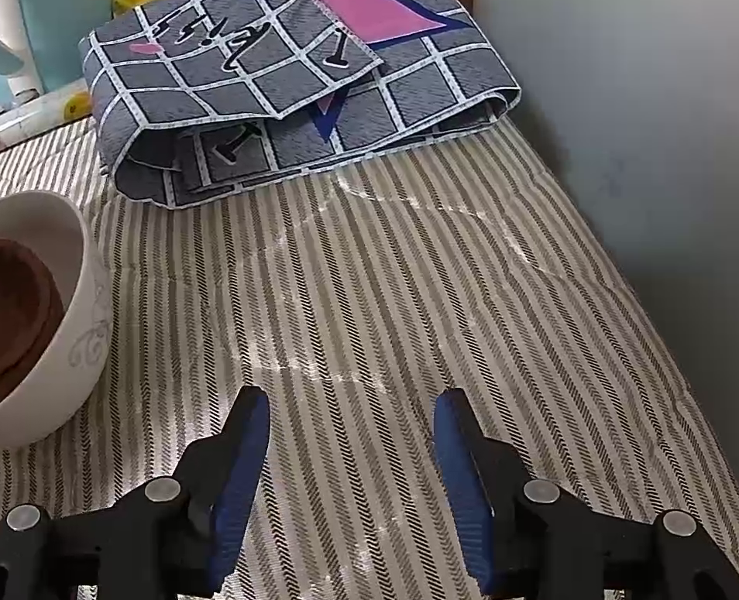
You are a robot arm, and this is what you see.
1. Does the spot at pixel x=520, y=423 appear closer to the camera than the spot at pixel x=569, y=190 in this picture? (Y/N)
Y
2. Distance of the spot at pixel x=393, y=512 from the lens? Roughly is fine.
Around 0.16 m
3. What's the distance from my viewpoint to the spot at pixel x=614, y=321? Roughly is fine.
Around 0.21 m
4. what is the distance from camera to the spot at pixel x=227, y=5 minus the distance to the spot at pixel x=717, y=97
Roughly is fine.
Around 0.05 m
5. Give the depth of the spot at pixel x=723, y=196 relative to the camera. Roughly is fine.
Around 0.25 m
